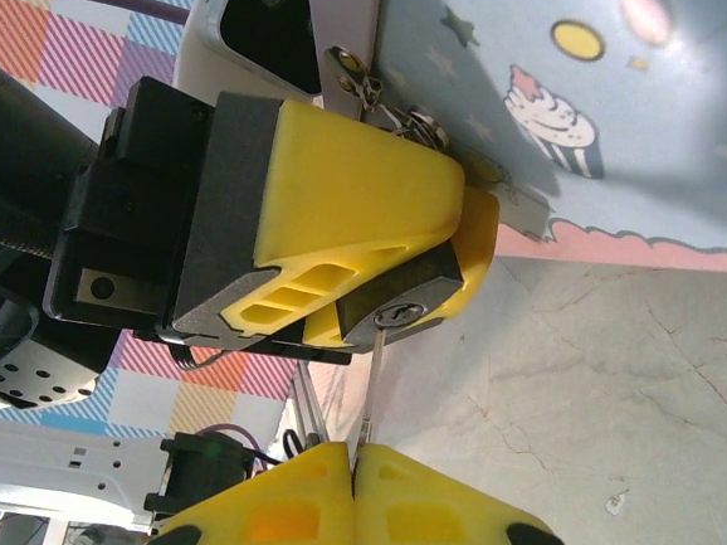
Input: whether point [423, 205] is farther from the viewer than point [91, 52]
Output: Nope.
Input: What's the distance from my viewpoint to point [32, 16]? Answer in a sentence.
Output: In this image, the depth of point [32, 16] is roughly 59.0 cm.
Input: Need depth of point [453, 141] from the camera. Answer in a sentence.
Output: Along the camera's viewing axis, point [453, 141] is 10.0 cm out.
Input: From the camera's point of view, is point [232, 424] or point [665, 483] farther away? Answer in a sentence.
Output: Given point [665, 483] and point [232, 424], the farther one from the lens is point [232, 424].
